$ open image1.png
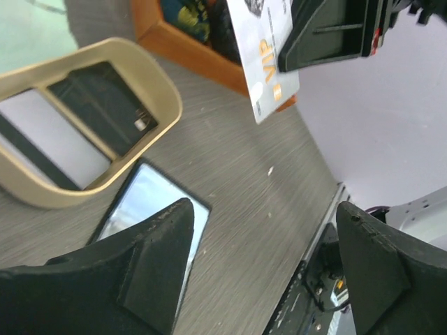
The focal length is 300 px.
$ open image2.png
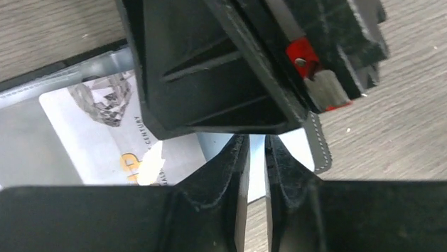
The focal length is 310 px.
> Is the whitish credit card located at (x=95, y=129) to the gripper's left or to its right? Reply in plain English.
The whitish credit card located at (x=95, y=129) is positioned to the gripper's left.
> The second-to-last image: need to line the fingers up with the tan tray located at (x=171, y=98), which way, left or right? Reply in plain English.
Relative to the end effector, the tan tray located at (x=171, y=98) falls on the left.
